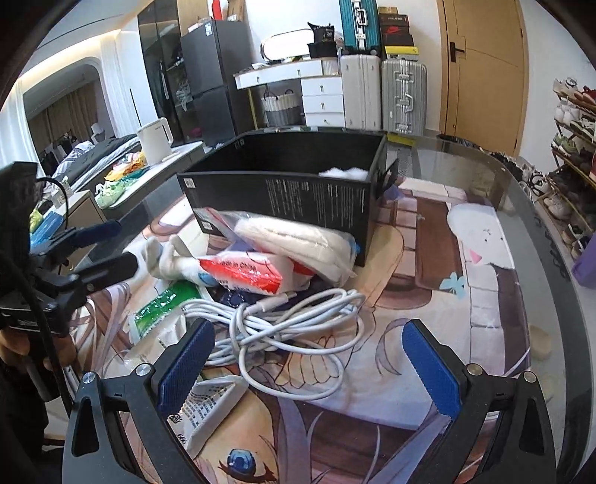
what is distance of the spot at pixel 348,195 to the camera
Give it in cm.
13.7 cm
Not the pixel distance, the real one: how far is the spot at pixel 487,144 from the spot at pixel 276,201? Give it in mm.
2524 mm
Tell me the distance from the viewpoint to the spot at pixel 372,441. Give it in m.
0.089 m
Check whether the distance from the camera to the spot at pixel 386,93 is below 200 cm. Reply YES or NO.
YES
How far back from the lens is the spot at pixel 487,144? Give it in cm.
154.8 cm
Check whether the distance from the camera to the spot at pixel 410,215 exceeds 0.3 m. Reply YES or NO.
NO
